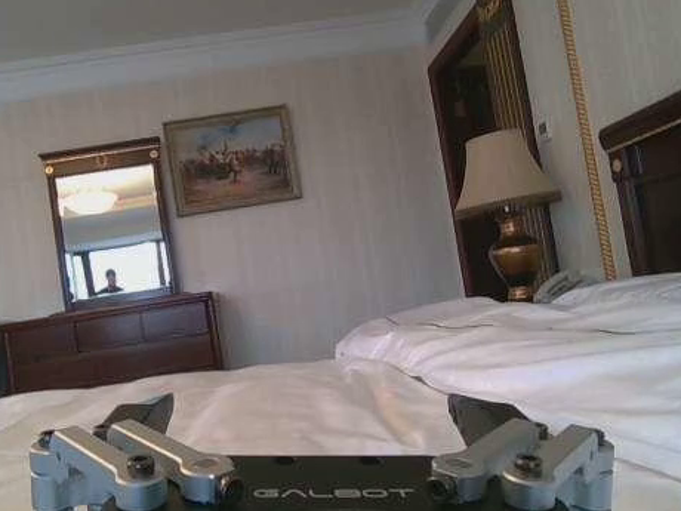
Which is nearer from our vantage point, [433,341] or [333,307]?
[433,341]

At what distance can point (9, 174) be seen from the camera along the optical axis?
3.414m

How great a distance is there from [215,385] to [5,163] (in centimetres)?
292.9

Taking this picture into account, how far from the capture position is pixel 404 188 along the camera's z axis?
3788 mm

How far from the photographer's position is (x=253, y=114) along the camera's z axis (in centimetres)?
367.1

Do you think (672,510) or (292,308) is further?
(292,308)

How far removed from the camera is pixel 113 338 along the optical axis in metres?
2.997

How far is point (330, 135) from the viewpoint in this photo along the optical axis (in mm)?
3741

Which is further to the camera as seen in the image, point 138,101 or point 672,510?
point 138,101

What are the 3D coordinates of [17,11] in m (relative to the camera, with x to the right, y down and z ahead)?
(-1.686, -1.280, 2.892)

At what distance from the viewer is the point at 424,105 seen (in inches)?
151.51

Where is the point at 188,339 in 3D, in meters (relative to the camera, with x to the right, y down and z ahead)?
(-0.821, 0.457, 3.060)

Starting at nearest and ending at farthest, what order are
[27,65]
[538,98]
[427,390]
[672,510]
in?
[672,510], [427,390], [538,98], [27,65]

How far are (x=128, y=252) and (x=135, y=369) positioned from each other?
0.808 m

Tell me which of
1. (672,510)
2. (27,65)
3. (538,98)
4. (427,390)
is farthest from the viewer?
(27,65)

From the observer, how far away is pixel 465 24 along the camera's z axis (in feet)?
10.330

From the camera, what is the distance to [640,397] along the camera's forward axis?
0.504m

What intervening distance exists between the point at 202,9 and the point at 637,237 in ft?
8.440

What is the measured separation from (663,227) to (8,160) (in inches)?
136.00

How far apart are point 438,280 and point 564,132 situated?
1521 millimetres

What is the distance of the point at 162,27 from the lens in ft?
11.083

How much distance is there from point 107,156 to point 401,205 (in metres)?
1.869

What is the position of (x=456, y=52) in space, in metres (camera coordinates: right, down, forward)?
(0.654, -1.156, 3.406)
